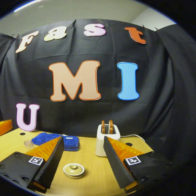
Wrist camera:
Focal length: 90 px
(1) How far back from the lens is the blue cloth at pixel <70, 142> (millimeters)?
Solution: Approximately 508 millimeters
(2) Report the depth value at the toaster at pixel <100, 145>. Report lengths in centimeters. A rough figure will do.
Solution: Approximately 39 centimeters
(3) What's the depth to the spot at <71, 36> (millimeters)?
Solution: Approximately 574 millimeters
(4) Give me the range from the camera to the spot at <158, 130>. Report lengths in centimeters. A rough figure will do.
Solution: Approximately 60 centimeters
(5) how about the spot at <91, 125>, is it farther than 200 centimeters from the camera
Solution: No
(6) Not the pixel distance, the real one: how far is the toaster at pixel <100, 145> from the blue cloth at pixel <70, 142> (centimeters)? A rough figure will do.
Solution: Approximately 23 centimeters
